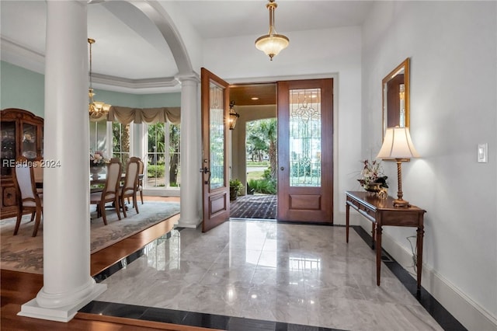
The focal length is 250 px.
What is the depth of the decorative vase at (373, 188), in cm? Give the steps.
Opposite edges: (363, 186), (381, 187)
Real size ~ 21.7 cm
Size in pixels = sqrt((381 - 363)**2 + (187 - 186)**2) = 18 px
Distance = focal length * real size / size in pixels = 250 * 21.7 / 18 = 301.4 cm
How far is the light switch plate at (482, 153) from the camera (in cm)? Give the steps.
Opposite edges: (482, 143), (482, 163)
Real size ~ 12.1 cm
Size in pixels = 163 - 143 = 20 px
Distance = focal length * real size / size in pixels = 250 * 12.1 / 20 = 151.2 cm
